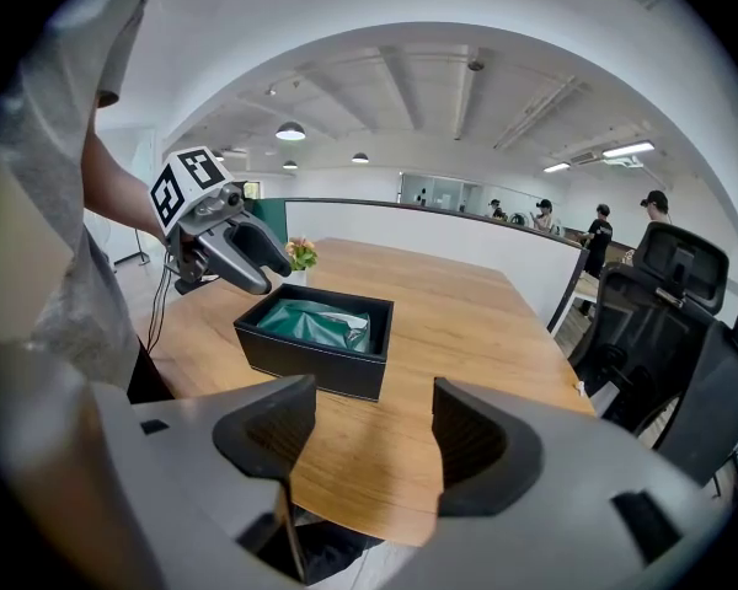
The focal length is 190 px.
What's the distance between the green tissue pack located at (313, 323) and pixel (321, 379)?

76 mm

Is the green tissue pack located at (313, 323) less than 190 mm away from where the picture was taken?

No

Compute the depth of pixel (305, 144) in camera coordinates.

Looks like 5253 mm.

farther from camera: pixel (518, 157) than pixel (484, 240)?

Yes

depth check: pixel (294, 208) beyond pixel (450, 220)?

Yes

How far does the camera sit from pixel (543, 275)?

About 775 mm from the camera.

